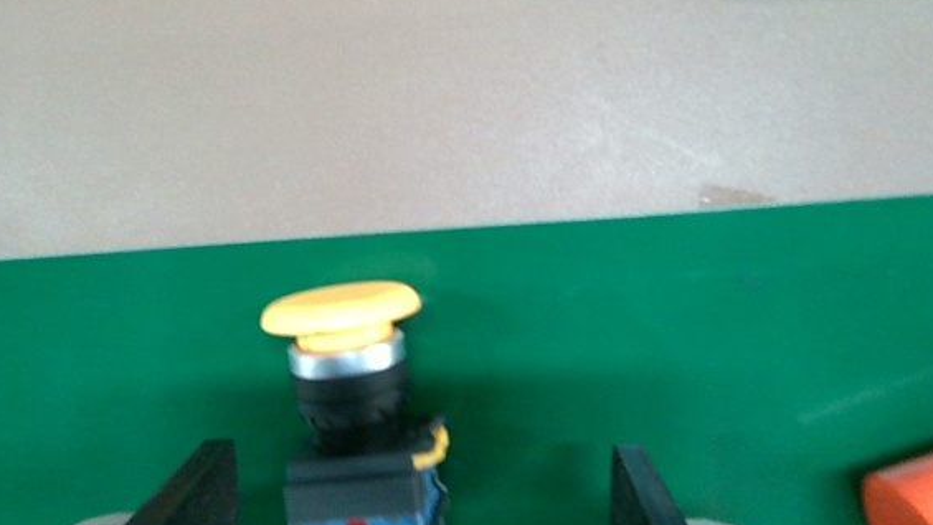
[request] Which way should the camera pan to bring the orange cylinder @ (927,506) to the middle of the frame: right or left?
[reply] right
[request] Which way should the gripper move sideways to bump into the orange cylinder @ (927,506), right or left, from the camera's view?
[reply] right
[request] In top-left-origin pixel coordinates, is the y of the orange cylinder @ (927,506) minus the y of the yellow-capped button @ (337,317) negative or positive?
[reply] positive
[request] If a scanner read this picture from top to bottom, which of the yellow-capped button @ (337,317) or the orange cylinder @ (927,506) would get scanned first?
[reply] the yellow-capped button
